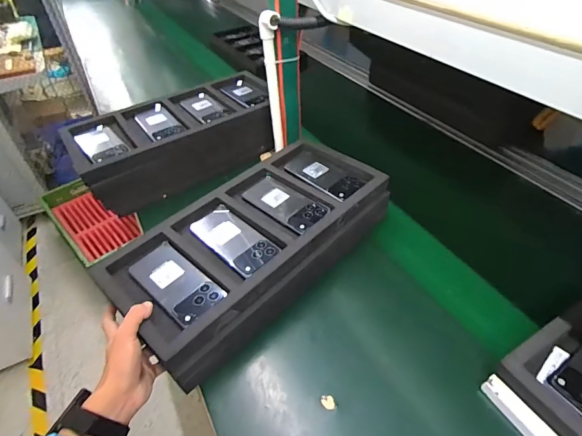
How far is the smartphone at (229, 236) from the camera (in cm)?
57.7
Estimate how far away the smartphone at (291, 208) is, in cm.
62.9
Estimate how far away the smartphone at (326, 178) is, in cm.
67.4
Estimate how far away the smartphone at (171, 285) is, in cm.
52.5
